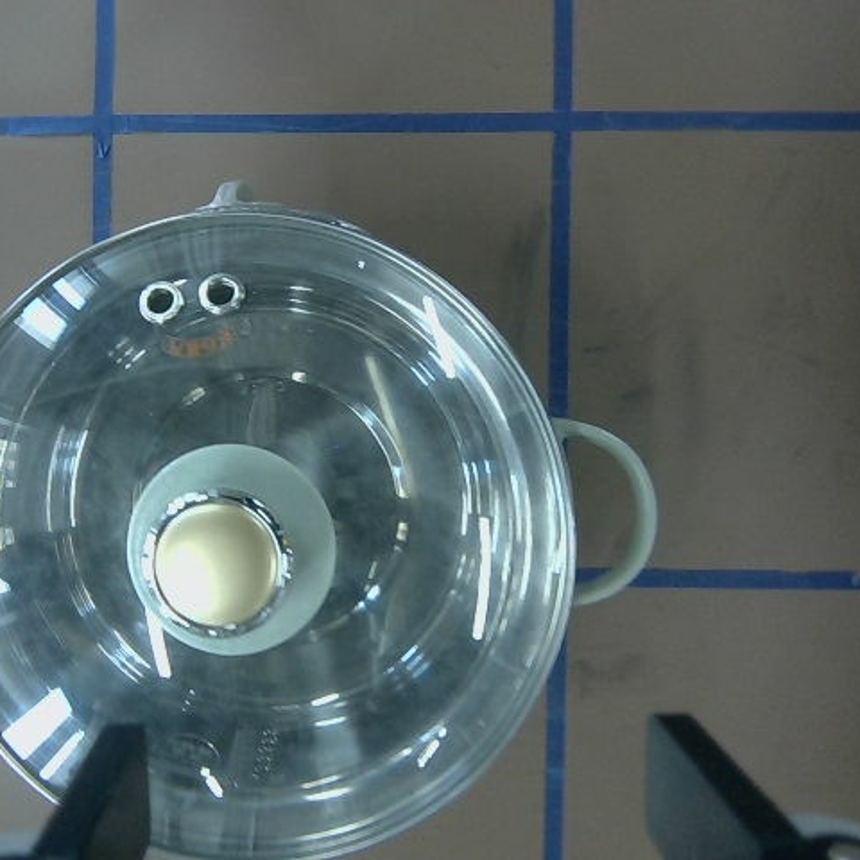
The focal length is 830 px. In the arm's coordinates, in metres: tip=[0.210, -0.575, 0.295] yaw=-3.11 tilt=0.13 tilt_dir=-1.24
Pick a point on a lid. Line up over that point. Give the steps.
Lid: pixel (246, 511)
Going straight down, the gripper lands at: (375, 568)
Error right in the image ≈ -0.041 m
Error up in the image ≈ 0.037 m
Image right, in the arm's axes = (cos(yaw), sin(yaw)) = (cos(-3.11), sin(-3.11)) = (-1.000, -0.032)
Image up, in the arm's axes = (-sin(yaw), cos(yaw)) = (0.032, -1.000)
Move = error right · image right + error up · image up = -0.041 · (-1.000, -0.032) + 0.037 · (0.032, -1.000) = (0.042, -0.036) m
Goal = tip + move = (0.210, -0.575) + (0.042, -0.036) = (0.252, -0.611) m
Length of the move = √(0.042² + (-0.036)²) = 0.055 m
Already lined up (within 0.02 m)? 0.055 ≥ 0.02, so no
